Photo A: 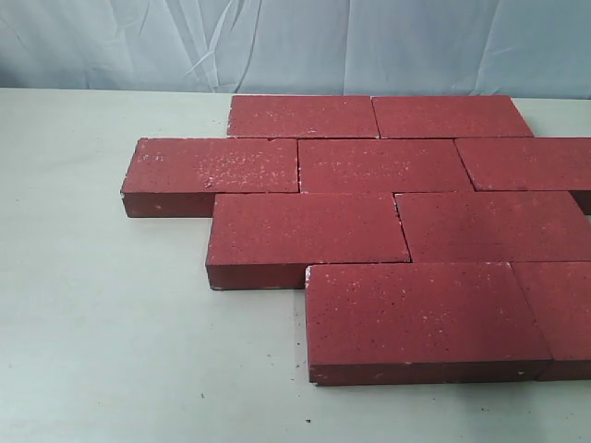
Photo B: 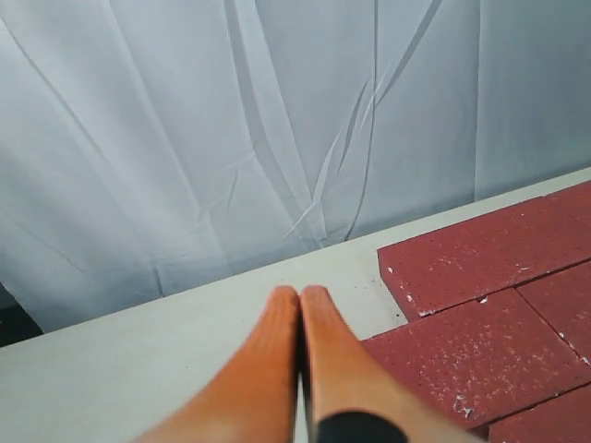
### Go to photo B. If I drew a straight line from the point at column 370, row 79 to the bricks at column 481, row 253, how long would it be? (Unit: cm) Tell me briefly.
Close to 26.0 cm.

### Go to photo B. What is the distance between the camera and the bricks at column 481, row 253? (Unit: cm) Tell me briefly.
56.8 cm.

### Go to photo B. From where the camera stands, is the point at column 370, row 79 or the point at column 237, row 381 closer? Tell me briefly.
The point at column 237, row 381 is the nearer one.

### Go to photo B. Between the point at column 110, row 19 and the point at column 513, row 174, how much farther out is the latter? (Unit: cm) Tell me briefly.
The point at column 513, row 174 is farther by 24.9 cm.

